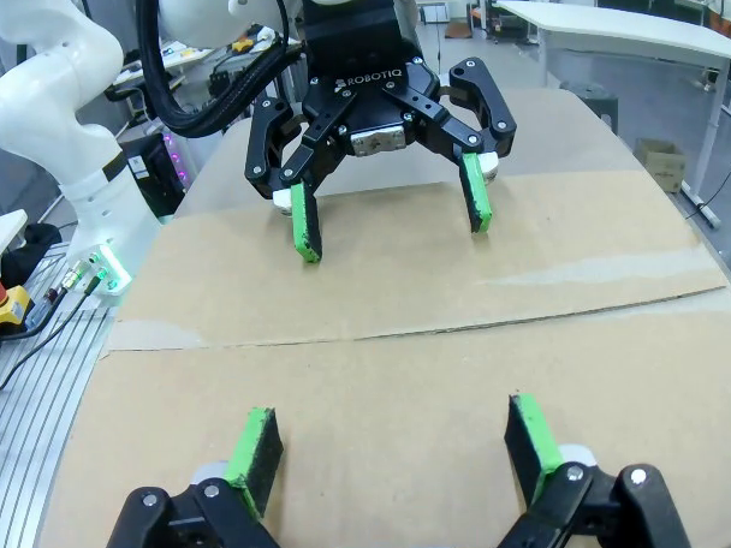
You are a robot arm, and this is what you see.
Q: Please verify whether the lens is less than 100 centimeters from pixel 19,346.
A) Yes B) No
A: A
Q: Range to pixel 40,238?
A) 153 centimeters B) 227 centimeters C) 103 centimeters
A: C
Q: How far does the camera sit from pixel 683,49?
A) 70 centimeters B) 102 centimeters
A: B
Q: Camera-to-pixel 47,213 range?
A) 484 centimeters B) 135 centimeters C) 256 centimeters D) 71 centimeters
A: C
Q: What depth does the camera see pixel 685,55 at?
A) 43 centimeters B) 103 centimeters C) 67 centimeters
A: B
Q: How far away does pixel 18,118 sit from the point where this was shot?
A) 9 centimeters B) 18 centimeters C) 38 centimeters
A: C
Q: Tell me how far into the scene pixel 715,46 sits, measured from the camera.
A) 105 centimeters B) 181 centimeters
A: A
